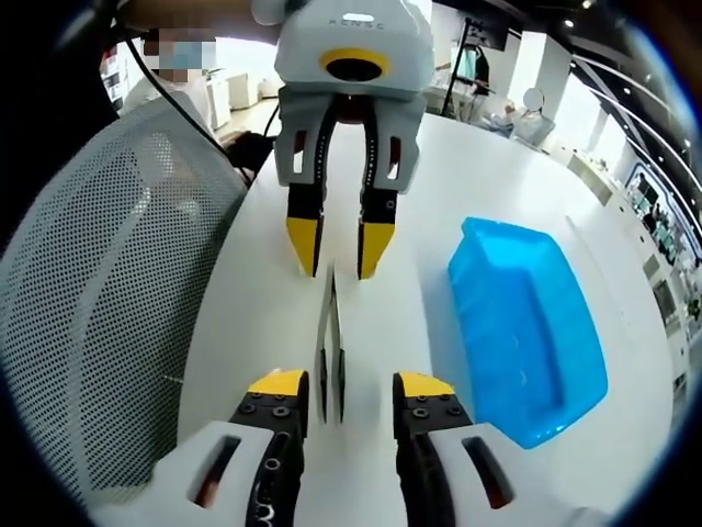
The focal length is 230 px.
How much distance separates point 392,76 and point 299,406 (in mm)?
147

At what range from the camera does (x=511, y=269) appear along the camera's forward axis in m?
0.20

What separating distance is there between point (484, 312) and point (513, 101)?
215.9 cm

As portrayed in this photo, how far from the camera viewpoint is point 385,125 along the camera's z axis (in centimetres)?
11.7

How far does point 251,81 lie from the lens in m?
2.56

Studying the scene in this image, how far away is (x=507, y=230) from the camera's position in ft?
0.54

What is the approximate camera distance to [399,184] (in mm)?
135

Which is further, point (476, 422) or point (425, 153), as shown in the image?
point (425, 153)

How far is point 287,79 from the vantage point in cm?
8.4

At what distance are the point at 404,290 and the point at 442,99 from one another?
2325mm

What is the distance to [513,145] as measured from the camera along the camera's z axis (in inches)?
21.93

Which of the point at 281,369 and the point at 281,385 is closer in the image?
the point at 281,385

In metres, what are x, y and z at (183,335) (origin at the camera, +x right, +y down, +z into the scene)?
(-0.150, 0.059, 0.158)

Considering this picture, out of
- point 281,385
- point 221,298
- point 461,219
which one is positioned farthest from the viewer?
point 461,219

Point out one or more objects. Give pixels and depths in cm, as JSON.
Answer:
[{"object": "container", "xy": [527, 318], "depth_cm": 16.9}, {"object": "tweezers", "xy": [330, 356], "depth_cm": 14.4}]

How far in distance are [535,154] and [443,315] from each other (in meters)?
0.86

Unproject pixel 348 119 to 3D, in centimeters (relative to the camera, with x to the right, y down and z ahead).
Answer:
(-0.4, -9.8, 13.0)

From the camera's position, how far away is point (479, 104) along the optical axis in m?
1.52
